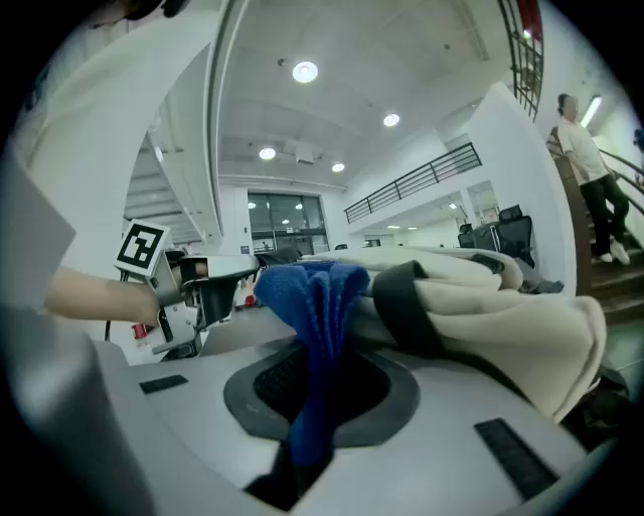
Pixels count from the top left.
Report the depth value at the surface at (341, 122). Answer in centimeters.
426.1 cm.
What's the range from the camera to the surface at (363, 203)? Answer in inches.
258.7 in.
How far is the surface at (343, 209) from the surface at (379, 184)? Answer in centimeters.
220.3 cm.
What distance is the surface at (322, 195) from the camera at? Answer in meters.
6.961 m.
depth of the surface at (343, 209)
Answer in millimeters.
7426 mm.
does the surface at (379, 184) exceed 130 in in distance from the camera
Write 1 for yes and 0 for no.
1
